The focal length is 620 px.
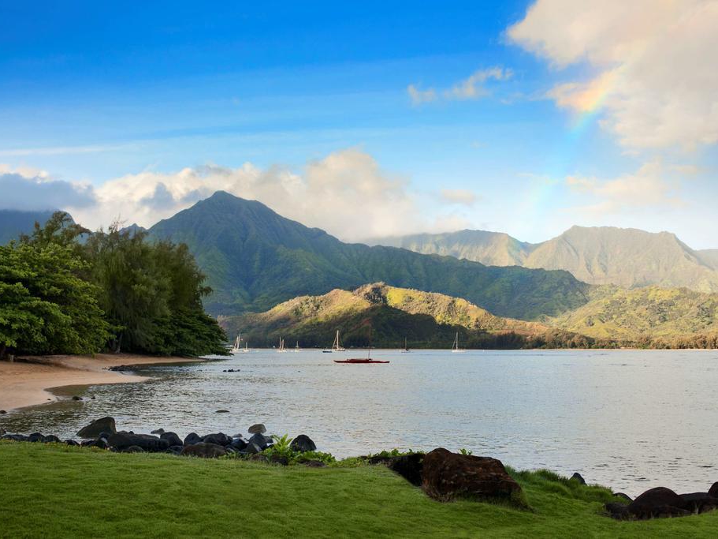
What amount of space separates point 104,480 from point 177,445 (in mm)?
11160

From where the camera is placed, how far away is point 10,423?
1076 inches

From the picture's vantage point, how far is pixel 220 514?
9.66m

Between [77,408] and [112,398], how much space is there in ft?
24.5

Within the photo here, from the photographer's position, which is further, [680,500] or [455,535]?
[680,500]

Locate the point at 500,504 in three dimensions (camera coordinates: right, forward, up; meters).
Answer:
(2.84, 12.54, -4.71)

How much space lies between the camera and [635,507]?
529 inches

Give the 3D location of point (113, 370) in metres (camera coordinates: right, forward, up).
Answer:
(-28.01, 70.38, -11.53)

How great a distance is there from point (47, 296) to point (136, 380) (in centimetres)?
1118

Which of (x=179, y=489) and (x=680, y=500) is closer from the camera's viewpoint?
(x=179, y=489)

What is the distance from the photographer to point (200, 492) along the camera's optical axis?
1064cm

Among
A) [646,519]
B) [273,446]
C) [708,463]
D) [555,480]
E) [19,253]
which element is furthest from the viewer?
[19,253]

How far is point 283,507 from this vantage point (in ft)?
34.6

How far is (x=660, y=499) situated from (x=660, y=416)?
34802mm

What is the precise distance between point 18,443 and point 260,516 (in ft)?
27.4

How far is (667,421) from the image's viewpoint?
135ft

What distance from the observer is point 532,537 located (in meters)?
10.6

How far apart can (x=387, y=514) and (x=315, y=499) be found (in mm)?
1312

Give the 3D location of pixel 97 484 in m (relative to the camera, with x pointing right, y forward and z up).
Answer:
(-4.44, 10.45, -3.64)

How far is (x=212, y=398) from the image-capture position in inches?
1855

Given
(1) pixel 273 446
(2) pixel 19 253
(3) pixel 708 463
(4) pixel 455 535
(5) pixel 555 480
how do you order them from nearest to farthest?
(4) pixel 455 535
(5) pixel 555 480
(1) pixel 273 446
(3) pixel 708 463
(2) pixel 19 253

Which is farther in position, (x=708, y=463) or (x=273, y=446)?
(x=708, y=463)

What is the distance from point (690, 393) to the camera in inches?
2581
